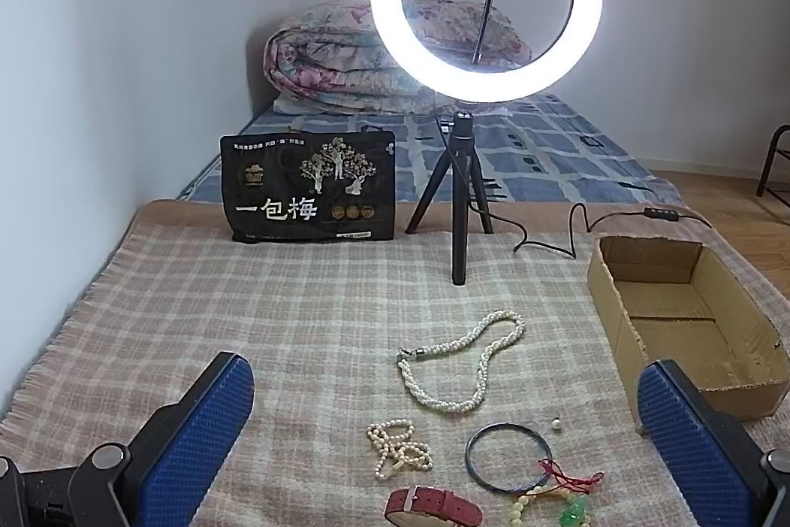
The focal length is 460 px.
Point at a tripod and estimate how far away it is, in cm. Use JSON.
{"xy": [460, 186], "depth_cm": 56.2}
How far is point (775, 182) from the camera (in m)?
1.93
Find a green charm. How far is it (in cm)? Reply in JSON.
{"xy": [575, 513], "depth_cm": 29.1}
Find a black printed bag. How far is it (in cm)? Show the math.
Location: (309, 198)
Endpoints: (307, 132), (310, 242)
Size in the image = sqrt((310 - 307)^2 + (242 - 132)^2) = 110 px
Physical size: about 14.6 cm
Distance = focal length * physical size / size in the image = 460 * 14.6 / 110 = 61.1 cm
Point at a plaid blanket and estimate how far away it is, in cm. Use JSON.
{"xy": [290, 325], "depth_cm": 46.5}
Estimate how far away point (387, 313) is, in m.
0.50
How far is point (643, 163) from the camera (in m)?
1.95
